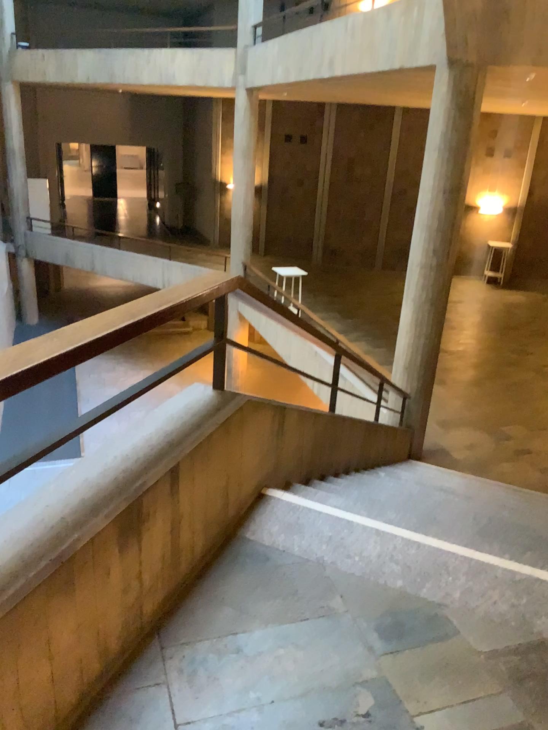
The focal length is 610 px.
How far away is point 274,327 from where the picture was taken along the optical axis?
114 inches

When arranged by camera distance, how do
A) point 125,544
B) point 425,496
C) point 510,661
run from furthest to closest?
point 425,496
point 510,661
point 125,544

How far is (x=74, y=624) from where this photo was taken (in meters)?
1.46

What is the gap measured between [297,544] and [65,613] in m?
1.00

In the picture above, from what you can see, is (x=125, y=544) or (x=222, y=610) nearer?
(x=125, y=544)

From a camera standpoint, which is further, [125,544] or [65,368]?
[125,544]

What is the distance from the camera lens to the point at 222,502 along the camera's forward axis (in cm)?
220

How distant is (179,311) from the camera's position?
1806mm

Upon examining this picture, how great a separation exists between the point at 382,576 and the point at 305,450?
1.10 m

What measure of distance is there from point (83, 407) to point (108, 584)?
0.47m

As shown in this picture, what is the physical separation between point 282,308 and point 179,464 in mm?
1044

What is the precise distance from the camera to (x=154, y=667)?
1.69m

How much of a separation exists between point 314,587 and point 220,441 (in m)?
0.58

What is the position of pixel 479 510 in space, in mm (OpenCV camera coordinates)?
(1116, 830, 3268)

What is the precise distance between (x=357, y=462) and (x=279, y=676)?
2217 millimetres

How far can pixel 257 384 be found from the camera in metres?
2.66

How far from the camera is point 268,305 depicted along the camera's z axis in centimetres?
263

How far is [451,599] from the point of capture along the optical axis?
2.04 metres

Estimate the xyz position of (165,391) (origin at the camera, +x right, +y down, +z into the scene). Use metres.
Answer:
(-0.40, 0.12, 2.24)

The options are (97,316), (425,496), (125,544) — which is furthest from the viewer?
(425,496)

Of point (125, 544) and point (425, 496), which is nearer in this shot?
point (125, 544)

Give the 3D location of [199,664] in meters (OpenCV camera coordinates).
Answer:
(-0.21, 0.87, 1.71)

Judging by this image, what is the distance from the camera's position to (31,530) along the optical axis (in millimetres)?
1434
